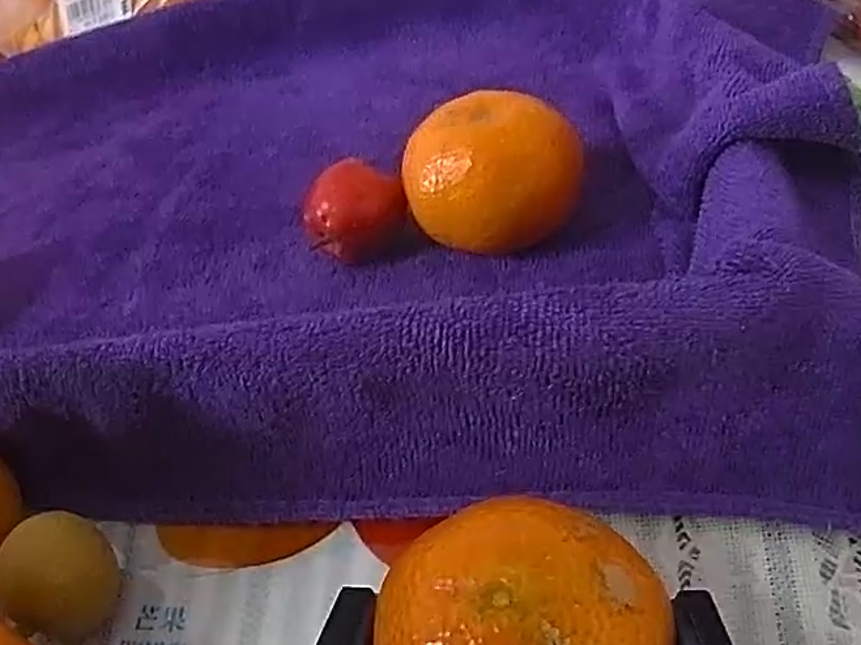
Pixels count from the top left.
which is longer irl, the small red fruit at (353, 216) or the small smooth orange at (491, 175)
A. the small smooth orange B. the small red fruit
A
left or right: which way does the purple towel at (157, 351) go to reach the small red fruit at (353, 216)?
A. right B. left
A
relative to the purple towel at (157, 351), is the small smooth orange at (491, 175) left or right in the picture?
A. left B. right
B
